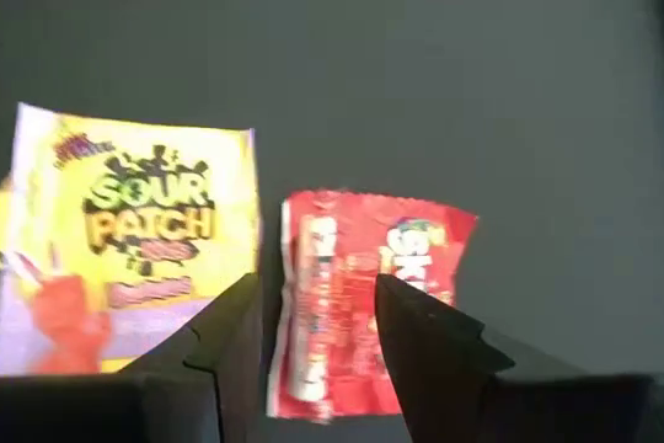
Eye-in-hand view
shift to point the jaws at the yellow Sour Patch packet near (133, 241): Left 5.7 cm / up 0.7 cm
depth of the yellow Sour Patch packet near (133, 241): 12.4 cm
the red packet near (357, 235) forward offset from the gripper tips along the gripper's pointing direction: 3.5 cm
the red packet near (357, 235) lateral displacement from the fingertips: Right 1.5 cm
